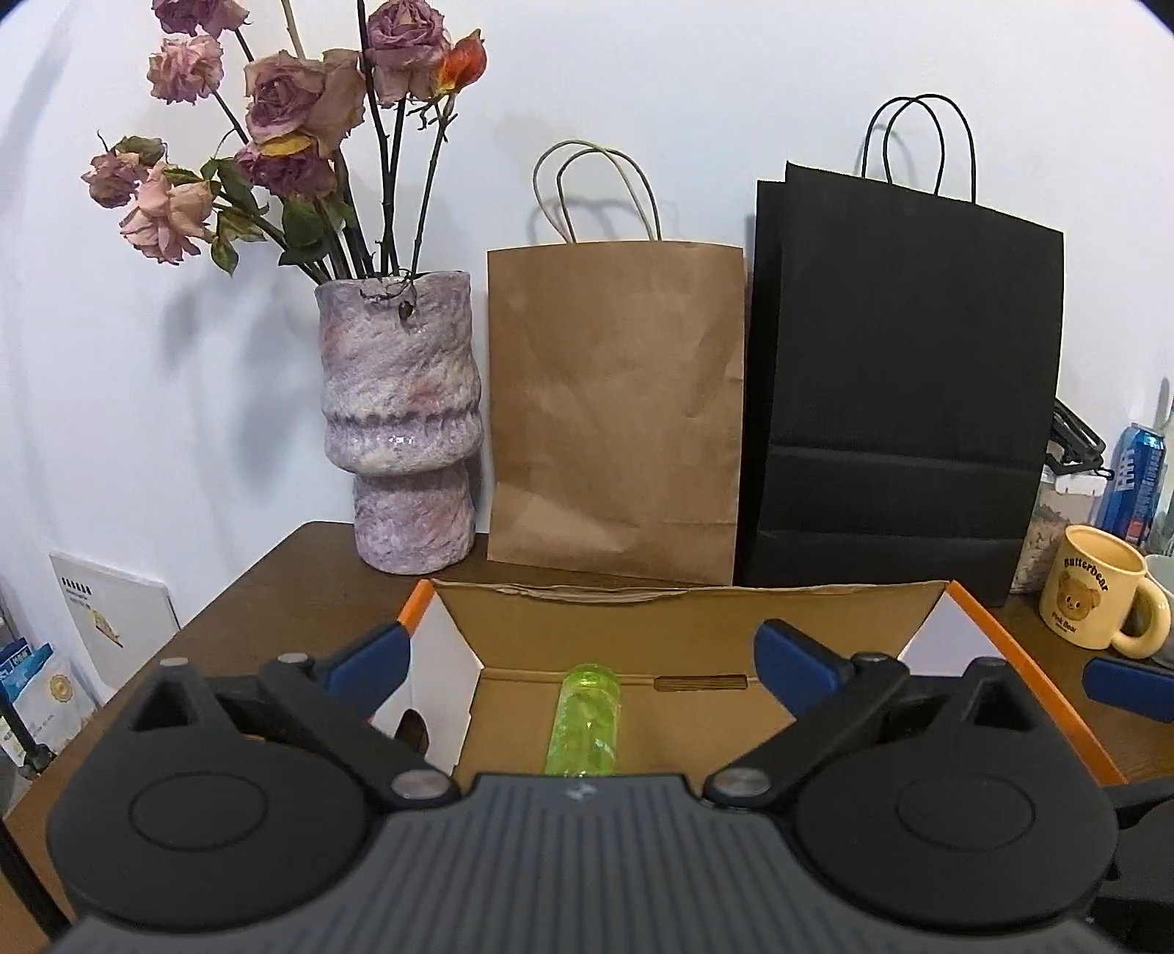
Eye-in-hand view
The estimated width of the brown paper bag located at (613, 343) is 20.6 centimeters.
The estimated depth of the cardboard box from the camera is 30.4 centimeters.
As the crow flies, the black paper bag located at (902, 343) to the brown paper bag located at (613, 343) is 21.8 centimeters.
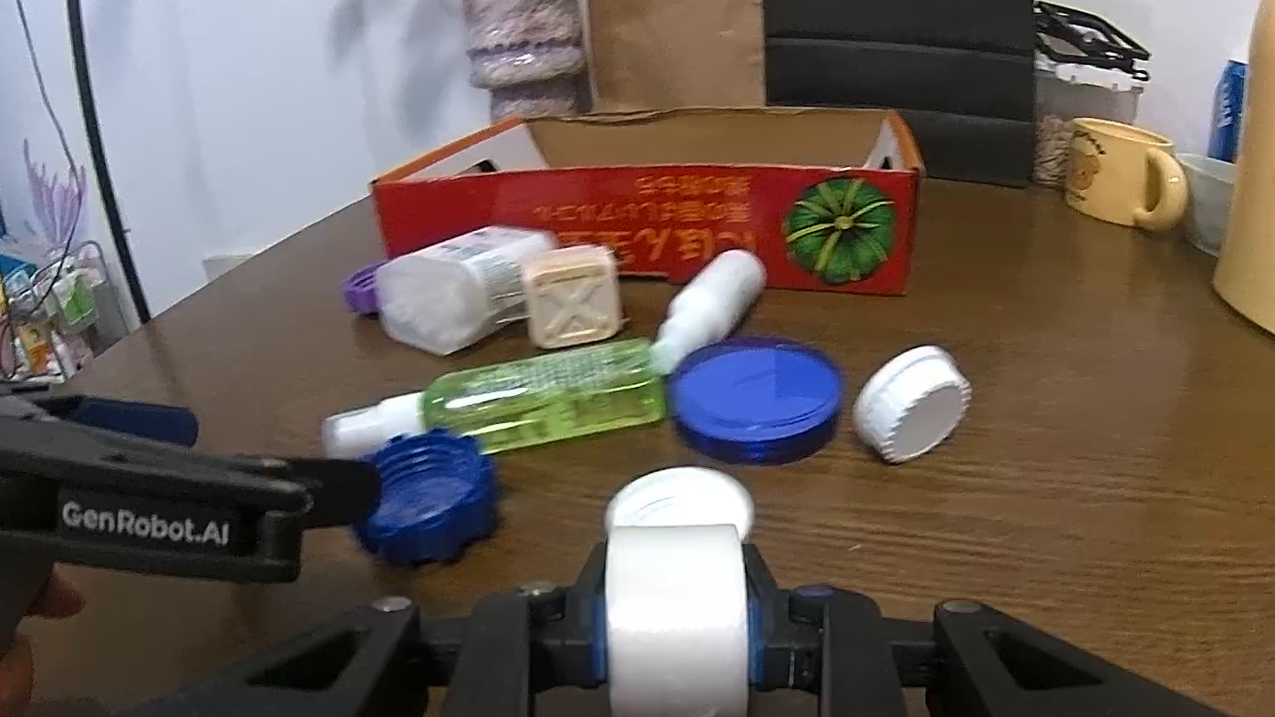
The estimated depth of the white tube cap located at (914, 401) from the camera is 21.3 centimeters.
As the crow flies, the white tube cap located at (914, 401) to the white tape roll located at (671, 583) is 13.7 centimeters.
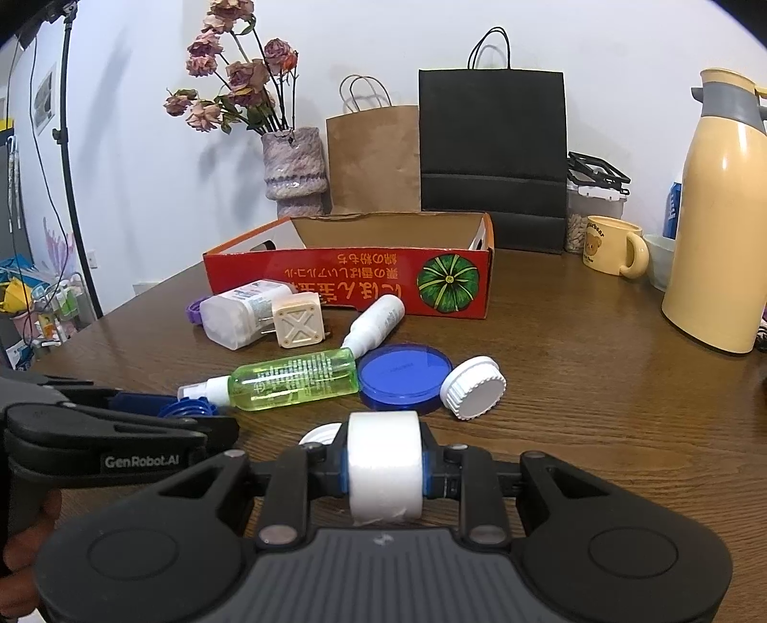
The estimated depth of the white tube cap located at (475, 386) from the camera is 20.0 centimeters.
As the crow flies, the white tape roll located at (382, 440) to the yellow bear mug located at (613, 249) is 51.4 centimeters.
